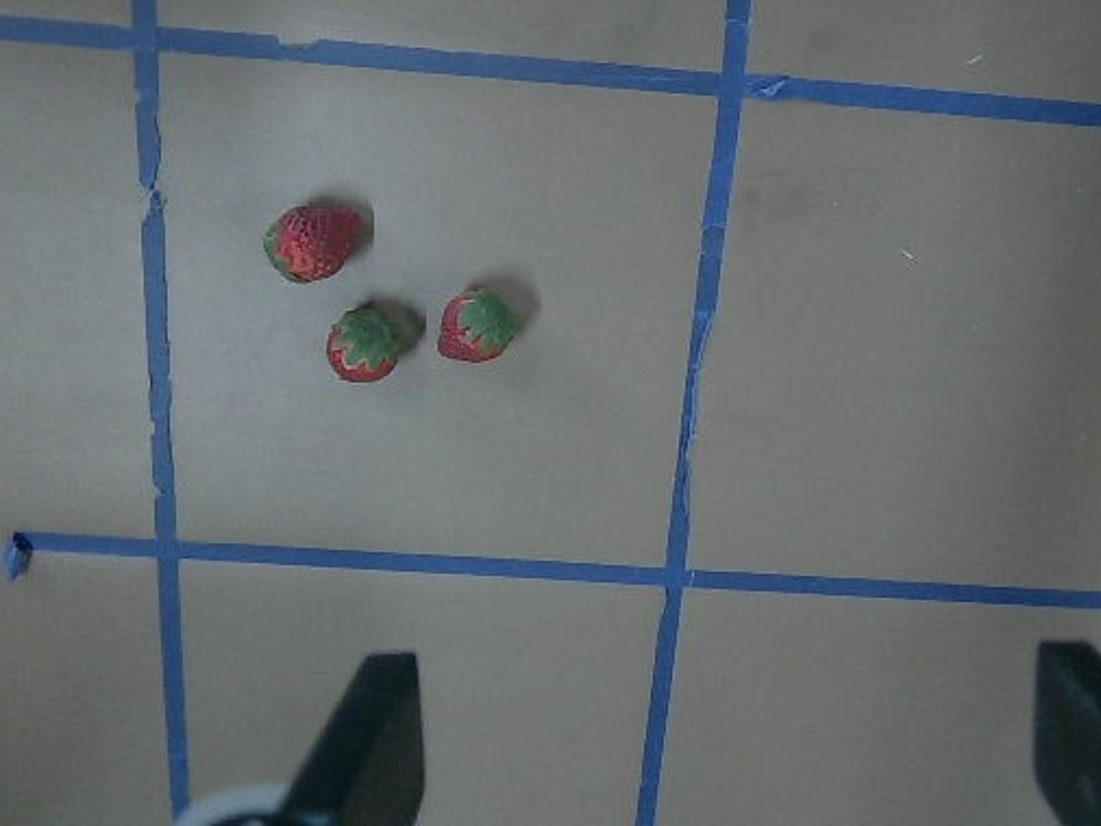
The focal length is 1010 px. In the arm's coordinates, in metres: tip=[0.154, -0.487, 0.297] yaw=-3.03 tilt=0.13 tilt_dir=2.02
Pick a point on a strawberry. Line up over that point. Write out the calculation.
Strawberry: at (310, 240)
Spot straight below the gripper: (649, 290)
Error right in the image ≈ -0.138 m
Error up in the image ≈ 0.032 m
Image right, in the arm's axes = (cos(yaw), sin(yaw)) = (cos(-3.03), sin(-3.03)) = (-0.994, -0.111)
Image up, in the arm's axes = (-sin(yaw), cos(yaw)) = (0.111, -0.994)
Move = error right * image right + error up * image up = -0.138 * (-0.994, -0.111) + 0.032 * (0.111, -0.994) = (0.141, -0.016) m
Goal = tip + move = (0.154, -0.487) + (0.141, -0.016) = (0.295, -0.503) m
Length of the move = sqrt(0.141^2 + (-0.016)^2) = 0.142 m
Lined up already (within 0.02 m)? 0.142 >= 0.02, so no
